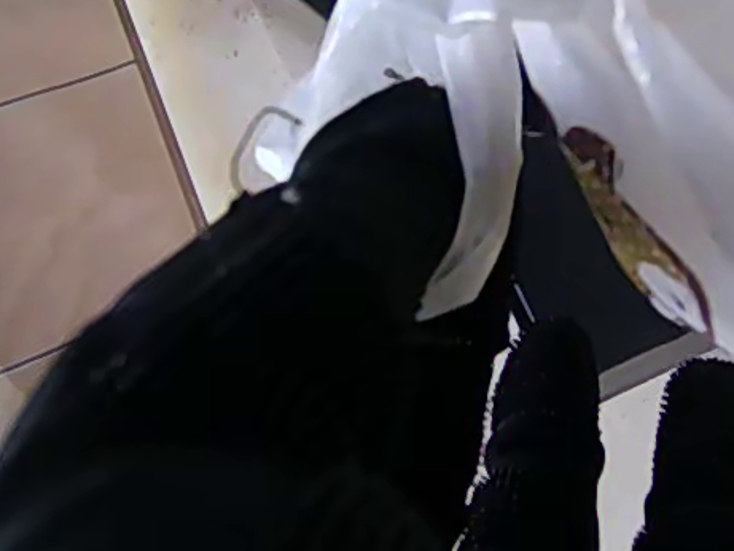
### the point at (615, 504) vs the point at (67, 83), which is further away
point at (67, 83)

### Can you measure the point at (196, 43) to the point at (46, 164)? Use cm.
16.2

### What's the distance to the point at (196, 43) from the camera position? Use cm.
76.6

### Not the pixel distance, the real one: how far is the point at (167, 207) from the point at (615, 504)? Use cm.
39.6

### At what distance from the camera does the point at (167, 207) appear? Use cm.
69.5

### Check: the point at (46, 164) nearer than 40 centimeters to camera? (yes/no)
no

